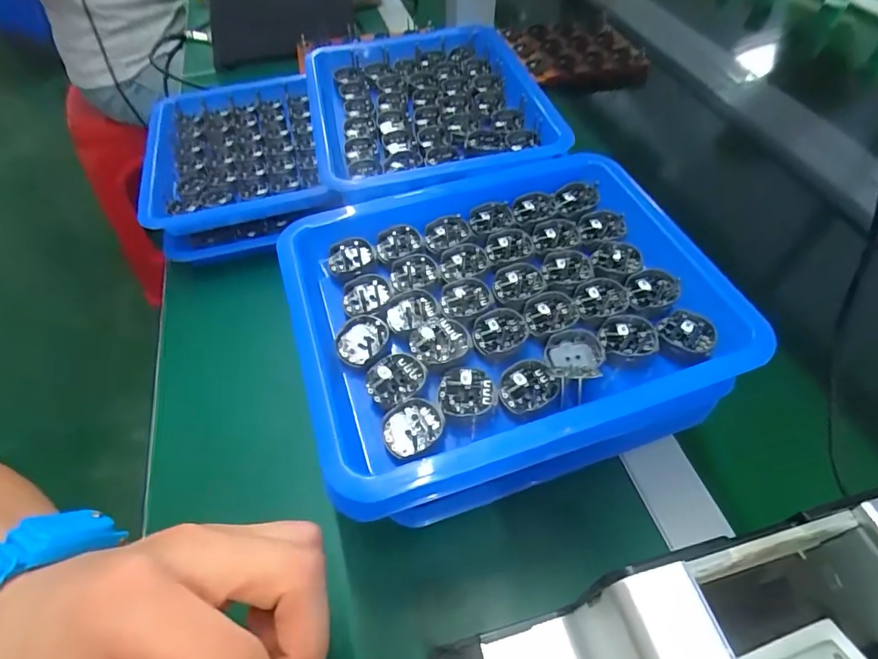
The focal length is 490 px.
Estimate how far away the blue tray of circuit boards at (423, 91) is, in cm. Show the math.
Opposite edges: (320, 177), (570, 126)
Actual size ≈ 20.3 cm
Apparent size = √((570 − 320)² + (177 − 126)²) = 255 px
Depth = focal length × actual size ÷ apparent size = 490 × 20.3 ÷ 255 = 39.0 cm
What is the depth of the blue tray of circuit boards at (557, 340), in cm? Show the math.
Opposite edges: (314, 435), (772, 328)
Actual size ≈ 26.2 cm
Apparent size = √((772 − 314)² + (435 − 328)²) = 470 px
Depth = focal length × actual size ÷ apparent size = 490 × 26.2 ÷ 470 = 27.3 cm
